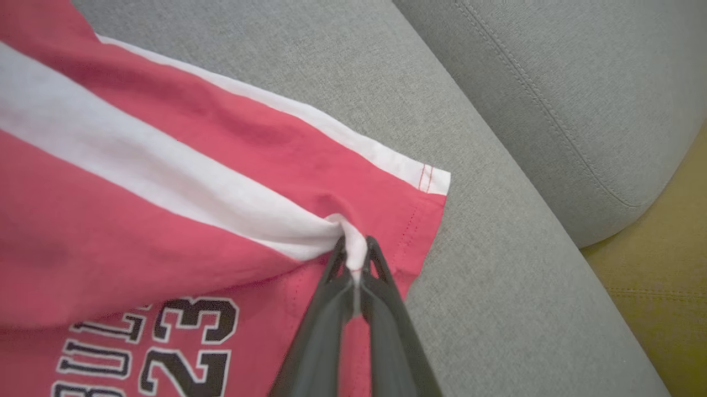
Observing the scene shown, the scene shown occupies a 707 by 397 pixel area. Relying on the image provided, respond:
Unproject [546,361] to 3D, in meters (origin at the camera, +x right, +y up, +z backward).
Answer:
(0.126, -0.092, -0.175)

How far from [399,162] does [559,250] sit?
0.146 m

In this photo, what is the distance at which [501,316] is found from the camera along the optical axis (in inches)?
6.65

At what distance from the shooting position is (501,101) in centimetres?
30.5

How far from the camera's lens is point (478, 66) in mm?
294

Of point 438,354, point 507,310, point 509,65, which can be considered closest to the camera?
point 438,354

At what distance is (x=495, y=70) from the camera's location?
0.291 metres

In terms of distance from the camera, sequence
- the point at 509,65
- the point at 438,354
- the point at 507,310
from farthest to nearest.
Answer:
1. the point at 509,65
2. the point at 507,310
3. the point at 438,354

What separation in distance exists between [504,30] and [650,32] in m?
0.346

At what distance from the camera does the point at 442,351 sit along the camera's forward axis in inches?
5.92

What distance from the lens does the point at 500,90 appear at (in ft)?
0.982

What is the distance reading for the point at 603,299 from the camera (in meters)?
0.214

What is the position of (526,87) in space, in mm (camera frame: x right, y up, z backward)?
(185, 143, -288)

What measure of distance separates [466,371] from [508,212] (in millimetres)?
109

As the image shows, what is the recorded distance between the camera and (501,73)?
29.0 cm

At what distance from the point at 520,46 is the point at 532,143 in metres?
0.102

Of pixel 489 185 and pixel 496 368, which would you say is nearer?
pixel 496 368

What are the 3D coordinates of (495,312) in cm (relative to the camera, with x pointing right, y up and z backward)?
(8.7, -5.7, -16.8)

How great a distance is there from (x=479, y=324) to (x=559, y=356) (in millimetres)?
74

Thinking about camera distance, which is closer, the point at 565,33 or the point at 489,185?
the point at 489,185

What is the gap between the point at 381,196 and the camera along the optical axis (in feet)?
0.504

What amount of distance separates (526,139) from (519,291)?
0.688 feet

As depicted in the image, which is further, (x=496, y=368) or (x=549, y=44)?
(x=549, y=44)
